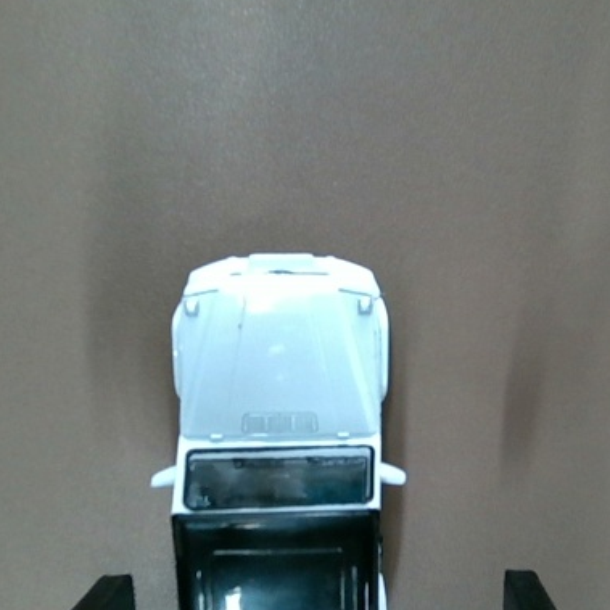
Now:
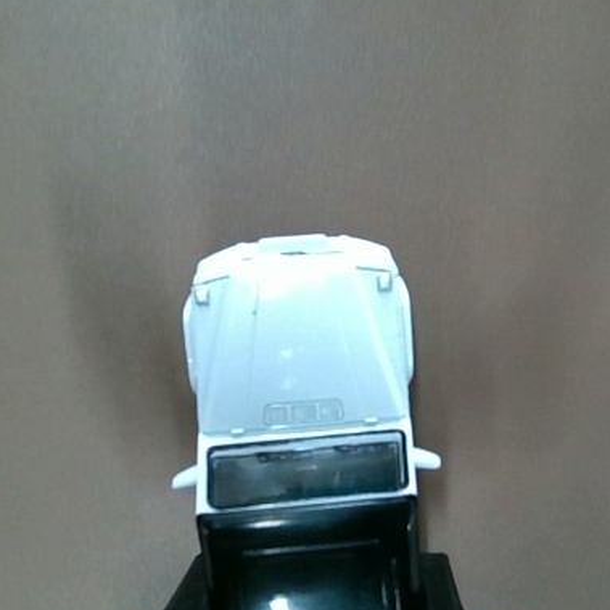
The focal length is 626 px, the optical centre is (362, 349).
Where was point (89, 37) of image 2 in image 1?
[220, 16]
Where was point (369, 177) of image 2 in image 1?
[464, 182]
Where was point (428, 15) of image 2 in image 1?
[542, 34]
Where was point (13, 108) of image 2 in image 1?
[139, 75]
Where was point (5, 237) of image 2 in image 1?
[114, 196]
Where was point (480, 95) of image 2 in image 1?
[579, 117]
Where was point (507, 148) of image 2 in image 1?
[598, 171]
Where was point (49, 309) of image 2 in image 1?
[145, 269]
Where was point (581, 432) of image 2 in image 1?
out of view
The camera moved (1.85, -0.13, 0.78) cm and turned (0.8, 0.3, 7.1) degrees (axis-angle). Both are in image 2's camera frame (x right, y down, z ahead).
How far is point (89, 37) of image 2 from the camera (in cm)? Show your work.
Same point in image 1: (220, 16)
Lens distortion: small
With the camera's turn undone = (220, 16) rotated by (-0.8, -0.3, -7.1) degrees = (178, 47)
Parallax in x = 178 - 89 = 89 px
Pixels from centre = 178 - 362 = -184 px
Depth = (focal length * move right - pixels from centre * move ahead) / parallax = (626 * 1.85 - (-184) * 0.78) / 89 = (1158.1 - (-143.52)) / 89 = 1301.62 / 89 = 14.6 cm
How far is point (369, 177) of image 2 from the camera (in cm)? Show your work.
Same point in image 1: (464, 182)
Lens distortion: small
With the camera's turn undone = (464, 182) rotated by (-0.8, -0.3, -7.1) degrees = (439, 180)
Parallax in x = 439 - 369 = 70 px
Pixels from centre = 439 - 362 = 77 px
Depth = (focal length * move right - pixels from centre * move ahead) / parallax = (626 * 1.85 - 77 * 0.78) / 70 = (1158.1 - 60.06) / 70 = 1098.04 / 70 = 15.7 cm
